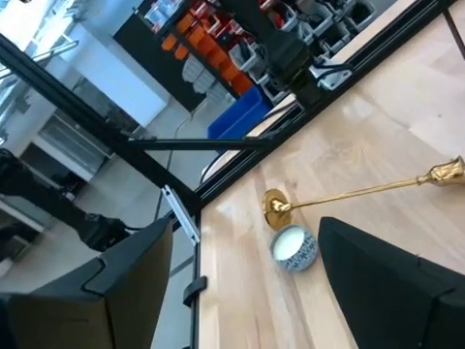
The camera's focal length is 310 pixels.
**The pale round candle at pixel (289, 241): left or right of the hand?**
Right.

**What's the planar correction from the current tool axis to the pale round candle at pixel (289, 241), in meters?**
Right 0.090 meters and down 0.175 meters.

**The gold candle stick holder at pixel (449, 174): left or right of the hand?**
Right.

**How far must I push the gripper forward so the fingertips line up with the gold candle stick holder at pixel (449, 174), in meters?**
0.212 meters.

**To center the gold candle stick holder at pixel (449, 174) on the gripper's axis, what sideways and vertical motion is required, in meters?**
Right 0.236 meters and down 0.057 meters.

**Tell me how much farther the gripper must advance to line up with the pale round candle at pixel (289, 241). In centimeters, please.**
26.9 centimeters.

